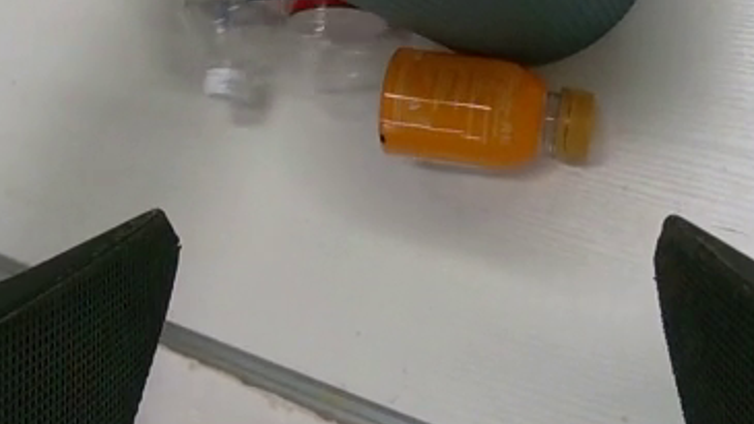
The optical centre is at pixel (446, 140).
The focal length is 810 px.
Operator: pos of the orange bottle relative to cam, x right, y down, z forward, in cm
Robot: [0.4, -1.7, 43.9]
